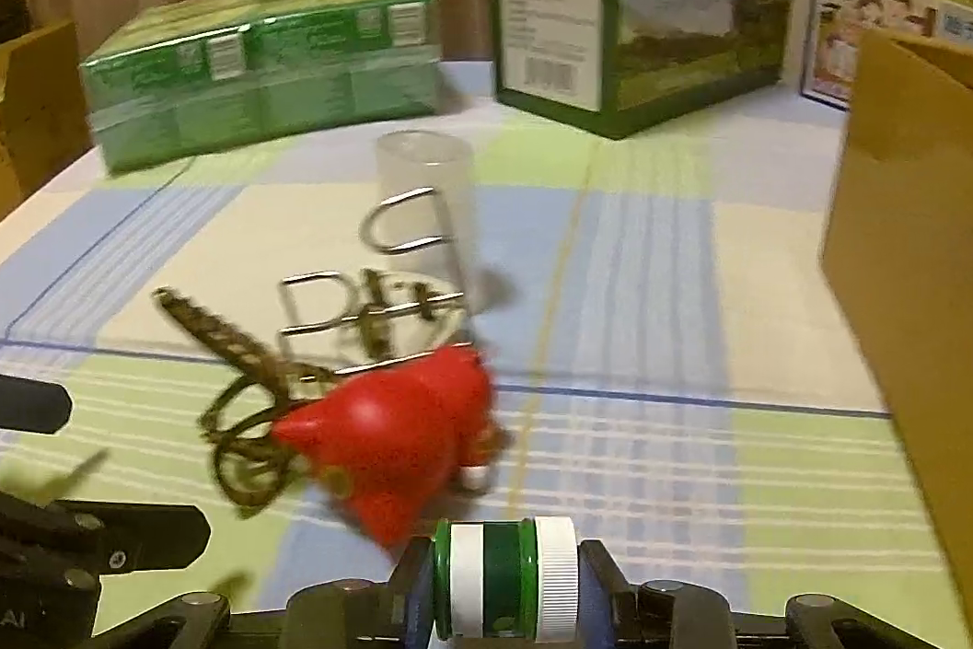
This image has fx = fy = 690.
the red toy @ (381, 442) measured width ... 4.3cm
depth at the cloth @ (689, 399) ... 25.9cm
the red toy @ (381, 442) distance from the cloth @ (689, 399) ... 12.4cm
